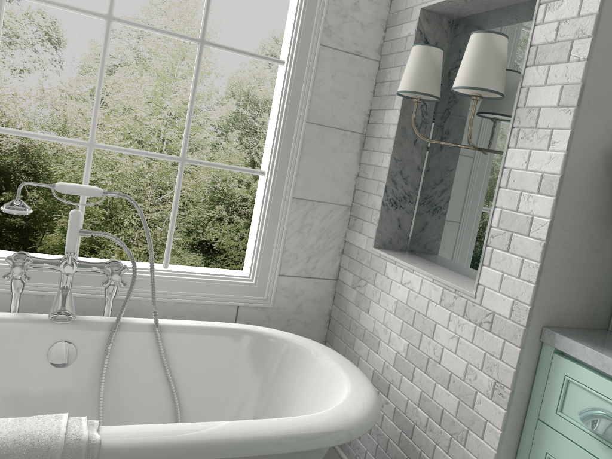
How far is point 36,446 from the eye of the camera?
1.18 meters

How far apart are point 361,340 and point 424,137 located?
96 cm

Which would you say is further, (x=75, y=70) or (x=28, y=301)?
(x=75, y=70)

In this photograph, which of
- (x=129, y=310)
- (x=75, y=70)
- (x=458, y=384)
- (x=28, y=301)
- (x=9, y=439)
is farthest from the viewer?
(x=75, y=70)

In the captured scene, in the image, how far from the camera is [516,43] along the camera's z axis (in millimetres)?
2034

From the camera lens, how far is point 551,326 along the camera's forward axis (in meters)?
1.64

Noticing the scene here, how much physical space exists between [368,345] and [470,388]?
2.16 ft

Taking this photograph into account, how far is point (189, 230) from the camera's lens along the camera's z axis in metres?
7.55

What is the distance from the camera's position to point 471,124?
1.89m

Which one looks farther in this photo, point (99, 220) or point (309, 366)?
point (99, 220)

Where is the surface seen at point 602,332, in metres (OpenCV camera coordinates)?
(0.95, 0.40, 1.69)

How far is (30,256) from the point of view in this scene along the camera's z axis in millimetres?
1996

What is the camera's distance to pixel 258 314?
258 cm

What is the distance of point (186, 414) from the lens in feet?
7.04

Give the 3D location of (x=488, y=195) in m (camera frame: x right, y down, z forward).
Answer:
(0.71, -0.05, 2.07)

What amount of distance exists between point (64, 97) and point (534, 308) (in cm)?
651

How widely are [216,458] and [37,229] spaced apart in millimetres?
6302

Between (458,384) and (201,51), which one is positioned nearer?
(458,384)

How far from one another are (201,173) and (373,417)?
612cm

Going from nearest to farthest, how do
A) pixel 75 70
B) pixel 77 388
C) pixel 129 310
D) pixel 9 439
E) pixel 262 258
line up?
pixel 9 439
pixel 77 388
pixel 129 310
pixel 262 258
pixel 75 70

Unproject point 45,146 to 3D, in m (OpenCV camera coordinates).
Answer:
(-3.28, -0.77, 6.67)

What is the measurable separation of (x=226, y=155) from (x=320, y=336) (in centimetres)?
519

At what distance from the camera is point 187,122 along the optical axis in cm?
233
